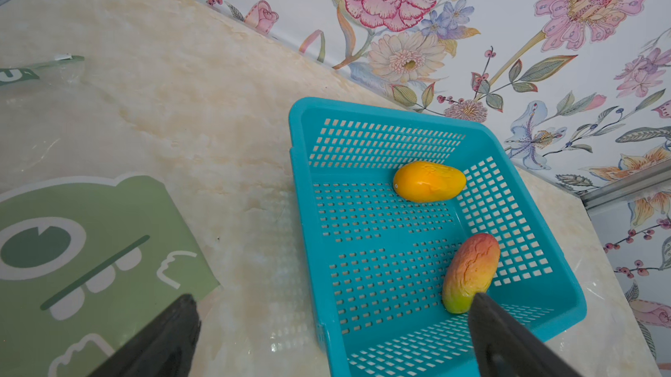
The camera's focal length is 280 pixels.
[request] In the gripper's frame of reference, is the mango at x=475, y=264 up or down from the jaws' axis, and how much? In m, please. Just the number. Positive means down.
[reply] +0.192
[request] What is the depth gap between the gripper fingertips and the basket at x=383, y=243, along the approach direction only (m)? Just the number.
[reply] 0.217
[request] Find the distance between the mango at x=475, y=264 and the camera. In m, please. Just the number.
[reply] 0.357
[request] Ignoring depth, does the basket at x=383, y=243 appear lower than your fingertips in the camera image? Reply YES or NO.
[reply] NO
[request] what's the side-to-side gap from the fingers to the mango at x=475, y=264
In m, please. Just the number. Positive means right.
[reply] +0.180
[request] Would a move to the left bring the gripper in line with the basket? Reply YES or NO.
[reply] NO
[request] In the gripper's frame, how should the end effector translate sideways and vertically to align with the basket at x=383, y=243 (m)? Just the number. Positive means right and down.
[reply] [+0.066, +0.178]
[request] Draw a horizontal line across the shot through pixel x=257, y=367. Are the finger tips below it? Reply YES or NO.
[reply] NO
